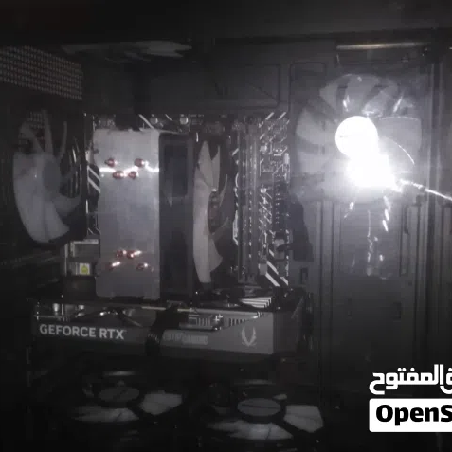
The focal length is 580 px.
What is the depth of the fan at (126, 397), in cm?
52.7
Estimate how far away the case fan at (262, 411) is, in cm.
49.9
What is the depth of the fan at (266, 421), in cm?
49.9
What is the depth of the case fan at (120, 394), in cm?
52.7
